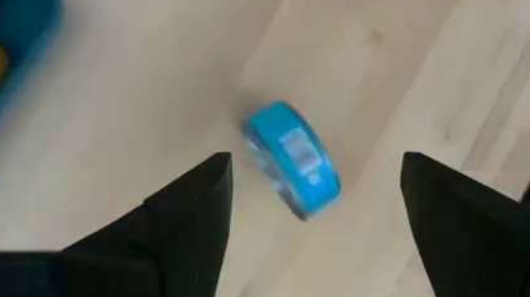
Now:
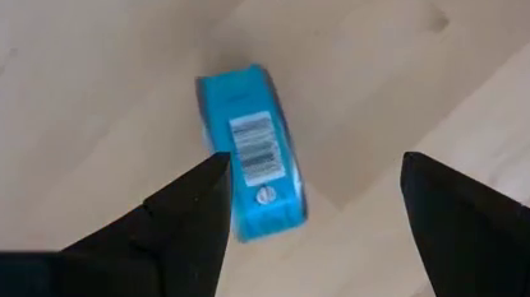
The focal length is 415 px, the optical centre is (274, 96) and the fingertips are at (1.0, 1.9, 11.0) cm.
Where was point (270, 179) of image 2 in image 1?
[314, 167]
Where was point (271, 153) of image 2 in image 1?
[310, 150]
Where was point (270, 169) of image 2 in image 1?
[313, 161]
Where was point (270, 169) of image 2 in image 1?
[313, 161]
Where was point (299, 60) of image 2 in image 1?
[298, 89]
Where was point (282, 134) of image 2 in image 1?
[311, 135]
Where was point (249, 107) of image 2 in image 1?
[286, 128]
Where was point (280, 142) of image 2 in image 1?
[311, 140]
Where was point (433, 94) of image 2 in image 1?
[389, 87]
